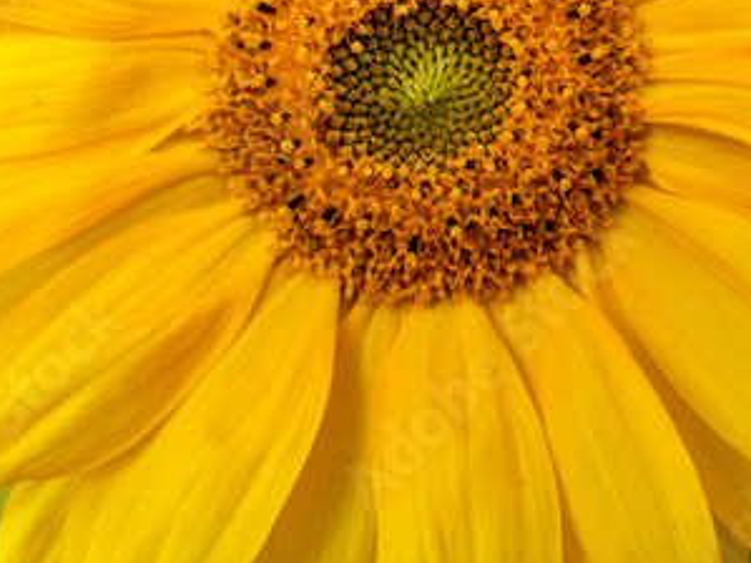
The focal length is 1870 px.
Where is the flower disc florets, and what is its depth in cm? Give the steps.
Pixel: (430, 91)
Edges: (209, 111), (636, 81)
Span in pixels = sqrt((636 - 209)^2 + (111 - 81)^2) = 428 px
Real span: about 6.5 cm
Depth = focal length * real span / span in pixels = 1870 * 6.5 / 428 = 28.4 cm
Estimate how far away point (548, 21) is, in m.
0.282
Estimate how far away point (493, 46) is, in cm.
28.6
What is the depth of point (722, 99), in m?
0.273
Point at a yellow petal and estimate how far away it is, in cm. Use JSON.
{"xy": [81, 355], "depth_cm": 27.4}
